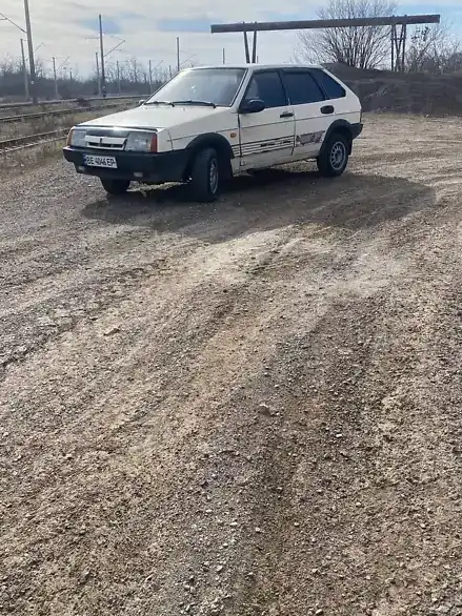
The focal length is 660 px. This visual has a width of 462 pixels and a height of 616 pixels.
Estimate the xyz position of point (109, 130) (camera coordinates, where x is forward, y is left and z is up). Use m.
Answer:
(7.71, 1.41, 2.07)

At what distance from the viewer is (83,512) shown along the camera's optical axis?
263 centimetres

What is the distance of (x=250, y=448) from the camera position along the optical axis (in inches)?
119

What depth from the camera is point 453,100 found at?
31126 mm

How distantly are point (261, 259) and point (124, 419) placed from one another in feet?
9.24

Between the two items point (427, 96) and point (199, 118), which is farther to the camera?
point (427, 96)

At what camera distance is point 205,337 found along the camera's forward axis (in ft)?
13.6

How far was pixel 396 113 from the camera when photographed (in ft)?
96.8

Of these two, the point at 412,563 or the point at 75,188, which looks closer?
the point at 412,563

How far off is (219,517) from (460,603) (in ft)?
3.01

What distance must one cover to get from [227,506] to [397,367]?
151 cm

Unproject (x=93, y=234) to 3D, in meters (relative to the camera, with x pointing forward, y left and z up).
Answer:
(6.67, 1.38, 0.74)

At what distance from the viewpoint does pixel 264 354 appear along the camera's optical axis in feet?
12.8

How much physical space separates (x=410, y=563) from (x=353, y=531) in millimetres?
248

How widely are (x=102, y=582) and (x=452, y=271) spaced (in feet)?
13.1

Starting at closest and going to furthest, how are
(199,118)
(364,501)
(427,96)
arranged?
(364,501) → (199,118) → (427,96)

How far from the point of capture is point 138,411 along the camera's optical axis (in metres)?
3.31

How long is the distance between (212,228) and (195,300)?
2185mm

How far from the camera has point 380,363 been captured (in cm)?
379

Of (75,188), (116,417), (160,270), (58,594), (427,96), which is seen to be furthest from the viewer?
(427,96)

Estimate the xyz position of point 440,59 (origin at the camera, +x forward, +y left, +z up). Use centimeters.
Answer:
(5011, -1608, 1912)

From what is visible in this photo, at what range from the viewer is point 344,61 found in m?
42.5

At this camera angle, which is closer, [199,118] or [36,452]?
[36,452]
